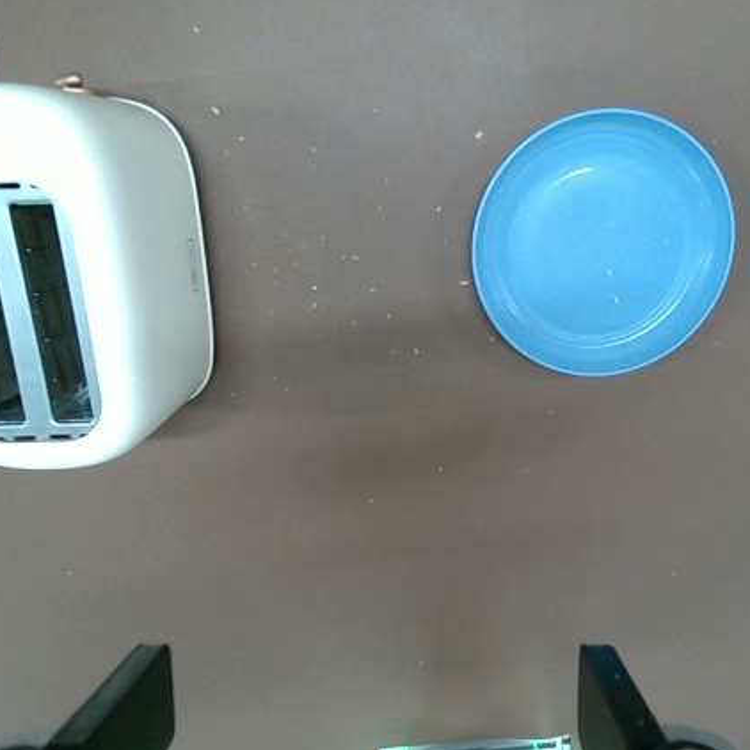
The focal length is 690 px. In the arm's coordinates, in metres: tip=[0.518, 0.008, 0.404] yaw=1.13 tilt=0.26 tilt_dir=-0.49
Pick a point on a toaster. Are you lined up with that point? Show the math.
Toaster: pixel (43, 223)
Going straight down, the gripper lands at: (413, 301)
Offset right in the picture ≈ -0.214 m
Offset up in the picture ≈ 0.079 m
Picture right, in the arm's axes = (cos(yaw), sin(yaw)) = (cos(1.13), sin(1.13)) = (0.427, 0.904)
Picture up, in the arm's axes = (-sin(yaw), cos(yaw)) = (-0.904, 0.427)
Move = offset right * picture right + offset up * picture up = -0.214 * (0.427, 0.904) + 0.079 * (-0.904, 0.427) = (-0.163, -0.160) m
Goal = tip + move = (0.518, 0.008) + (-0.163, -0.160) = (0.355, -0.152) m
Distance to move = sqrt((-0.163)^2 + (-0.160)^2) = 0.228 m
Lined up (within 0.02 m)? 0.228 >= 0.02, so no
